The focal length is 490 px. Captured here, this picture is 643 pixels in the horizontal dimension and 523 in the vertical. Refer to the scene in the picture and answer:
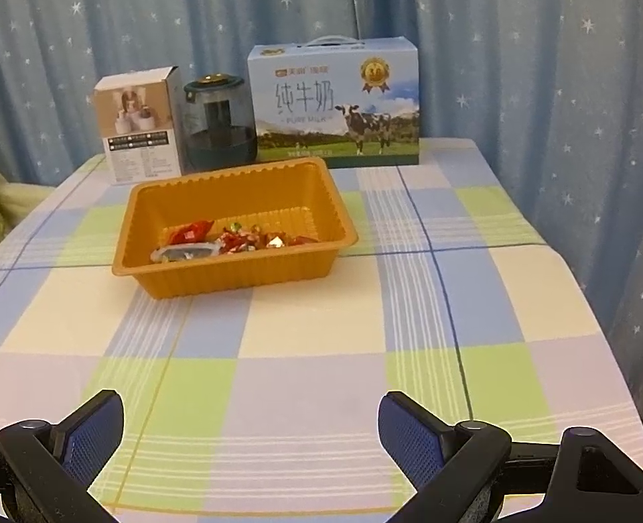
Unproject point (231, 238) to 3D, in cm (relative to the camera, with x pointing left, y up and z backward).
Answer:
(11.3, 2.9, -62.4)

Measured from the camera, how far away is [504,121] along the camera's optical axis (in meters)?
0.943

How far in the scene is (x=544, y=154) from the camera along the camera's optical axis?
38.27 inches

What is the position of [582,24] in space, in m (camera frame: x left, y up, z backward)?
(-0.510, 0.445, -0.784)

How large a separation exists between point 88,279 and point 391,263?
0.389 m

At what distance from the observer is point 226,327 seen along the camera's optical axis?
0.526 m

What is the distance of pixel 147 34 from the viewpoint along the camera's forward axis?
106.1 cm

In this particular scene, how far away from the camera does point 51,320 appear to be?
0.539m

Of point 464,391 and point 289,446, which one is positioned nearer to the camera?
point 289,446

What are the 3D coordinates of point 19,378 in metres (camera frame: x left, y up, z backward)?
(0.321, -0.126, -0.459)

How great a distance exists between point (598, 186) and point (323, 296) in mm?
720

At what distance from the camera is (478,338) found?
1.617 feet

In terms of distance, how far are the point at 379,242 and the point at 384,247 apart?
0.016m

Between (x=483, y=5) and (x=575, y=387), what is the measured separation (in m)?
0.734

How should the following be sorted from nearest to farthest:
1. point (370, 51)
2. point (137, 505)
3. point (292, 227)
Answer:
point (137, 505) → point (292, 227) → point (370, 51)

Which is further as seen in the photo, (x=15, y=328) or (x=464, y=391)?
(x=15, y=328)

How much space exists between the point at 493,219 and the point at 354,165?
26.9 cm

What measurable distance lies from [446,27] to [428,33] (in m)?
0.043

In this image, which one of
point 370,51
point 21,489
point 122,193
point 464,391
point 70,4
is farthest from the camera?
point 70,4

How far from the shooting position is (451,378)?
45.3 cm

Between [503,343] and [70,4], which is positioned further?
[70,4]

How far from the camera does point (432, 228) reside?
0.670 meters

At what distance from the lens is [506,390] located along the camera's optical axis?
43.3cm
